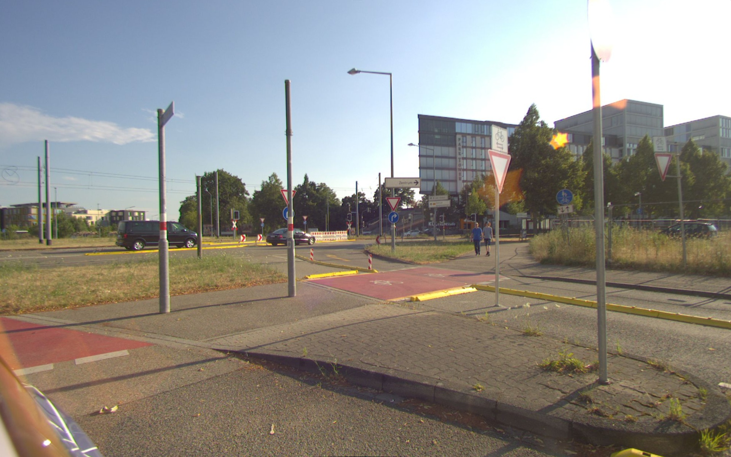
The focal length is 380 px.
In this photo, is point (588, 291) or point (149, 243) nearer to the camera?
point (588, 291)

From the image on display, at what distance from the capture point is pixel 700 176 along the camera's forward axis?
166ft

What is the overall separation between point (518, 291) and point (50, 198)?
3842cm

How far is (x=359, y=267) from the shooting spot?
49.4 feet

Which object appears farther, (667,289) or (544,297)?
(667,289)

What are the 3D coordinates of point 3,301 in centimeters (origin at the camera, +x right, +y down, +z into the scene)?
(-713, 144, 761)

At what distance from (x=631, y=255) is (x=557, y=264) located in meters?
2.22

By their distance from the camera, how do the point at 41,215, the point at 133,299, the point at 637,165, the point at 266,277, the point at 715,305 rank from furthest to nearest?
the point at 637,165 → the point at 41,215 → the point at 266,277 → the point at 133,299 → the point at 715,305

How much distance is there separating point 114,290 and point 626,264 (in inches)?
563

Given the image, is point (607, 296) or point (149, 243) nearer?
point (607, 296)

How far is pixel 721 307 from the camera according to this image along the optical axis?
6.62m

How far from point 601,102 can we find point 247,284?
8624mm

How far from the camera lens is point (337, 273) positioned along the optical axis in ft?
39.1

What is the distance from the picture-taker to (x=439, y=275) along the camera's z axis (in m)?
11.7

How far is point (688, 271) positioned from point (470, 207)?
2314 inches

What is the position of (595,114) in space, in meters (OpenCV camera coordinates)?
(1.90, -0.88, 3.07)

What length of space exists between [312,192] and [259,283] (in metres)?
66.0

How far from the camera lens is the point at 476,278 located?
35.4ft

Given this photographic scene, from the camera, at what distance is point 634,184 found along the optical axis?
48523 mm

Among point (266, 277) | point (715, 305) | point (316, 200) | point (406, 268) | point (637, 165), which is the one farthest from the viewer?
point (316, 200)

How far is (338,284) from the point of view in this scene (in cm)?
988

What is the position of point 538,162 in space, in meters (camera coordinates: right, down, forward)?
(20.42, -7.12, 43.27)

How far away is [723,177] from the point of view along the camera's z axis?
50.4m
